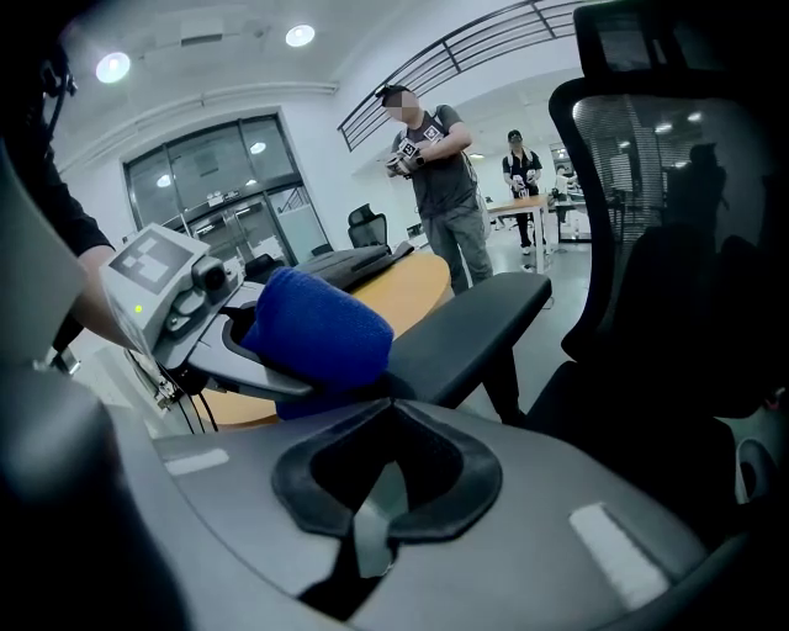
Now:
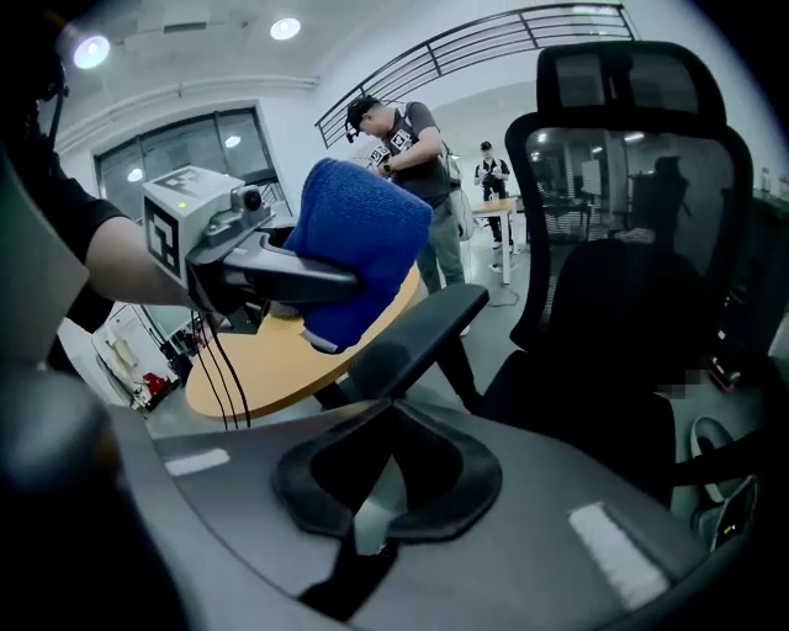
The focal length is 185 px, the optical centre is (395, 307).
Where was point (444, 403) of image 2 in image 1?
[474, 414]
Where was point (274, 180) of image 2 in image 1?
[300, 184]
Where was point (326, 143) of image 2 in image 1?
[349, 146]
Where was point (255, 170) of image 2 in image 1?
[281, 175]
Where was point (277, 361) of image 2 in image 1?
hidden
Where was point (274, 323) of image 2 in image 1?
hidden
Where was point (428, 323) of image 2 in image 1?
[475, 324]
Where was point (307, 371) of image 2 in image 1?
hidden
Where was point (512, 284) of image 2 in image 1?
hidden
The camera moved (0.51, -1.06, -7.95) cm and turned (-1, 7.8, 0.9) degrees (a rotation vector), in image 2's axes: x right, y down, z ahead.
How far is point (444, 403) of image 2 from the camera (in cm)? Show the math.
In image 1: (474, 414)
Lens distortion: too large to triangulate
Depth by eye ≈ 97.4 cm
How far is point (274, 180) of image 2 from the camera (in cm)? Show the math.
In image 1: (300, 184)
Lens distortion: too large to triangulate
Depth by eye ≈ 315.1 cm
